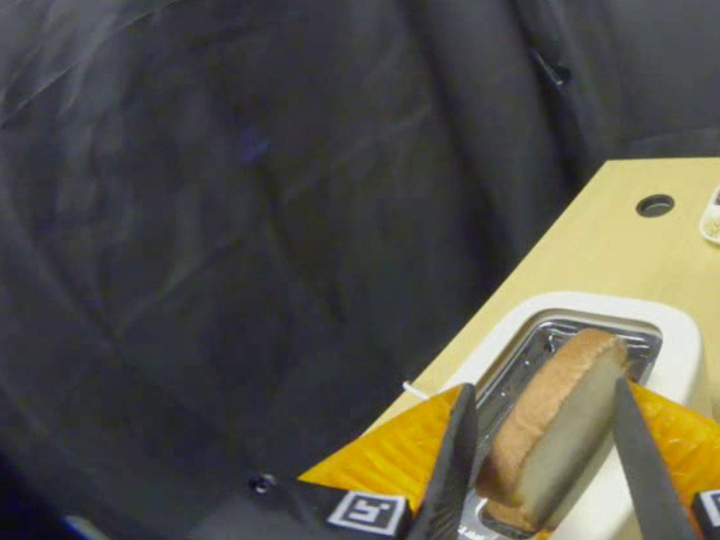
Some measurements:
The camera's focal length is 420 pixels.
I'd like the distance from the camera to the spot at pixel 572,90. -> I'd estimate 0.712 m.
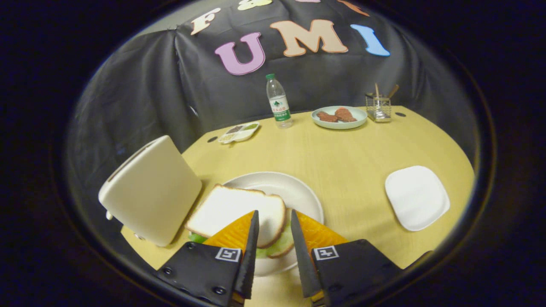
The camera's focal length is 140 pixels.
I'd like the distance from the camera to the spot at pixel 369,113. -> I'd estimate 0.434 m.
